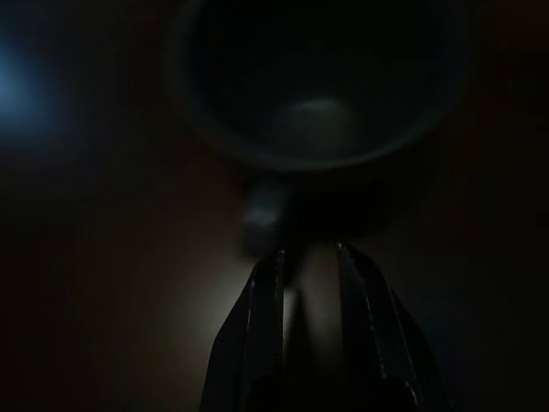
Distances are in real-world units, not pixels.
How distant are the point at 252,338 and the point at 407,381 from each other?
0.03 m

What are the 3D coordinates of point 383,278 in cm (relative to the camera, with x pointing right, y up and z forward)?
(2.6, -1.7, 8.7)

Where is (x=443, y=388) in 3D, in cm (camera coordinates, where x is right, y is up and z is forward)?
(2.9, -3.1, 6.4)

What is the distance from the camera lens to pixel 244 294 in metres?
0.08

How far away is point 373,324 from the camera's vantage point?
2.94 inches

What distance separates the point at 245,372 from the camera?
6.6 cm

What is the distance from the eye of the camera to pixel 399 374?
0.218 ft

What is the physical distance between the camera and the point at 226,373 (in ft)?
0.22

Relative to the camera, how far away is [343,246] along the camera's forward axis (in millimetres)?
103

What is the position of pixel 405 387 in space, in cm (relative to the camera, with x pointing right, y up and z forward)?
(2.3, -3.2, 6.5)

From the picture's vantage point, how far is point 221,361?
0.229ft

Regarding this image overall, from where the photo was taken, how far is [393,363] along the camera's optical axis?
6.8 cm

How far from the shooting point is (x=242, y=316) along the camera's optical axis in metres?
0.08
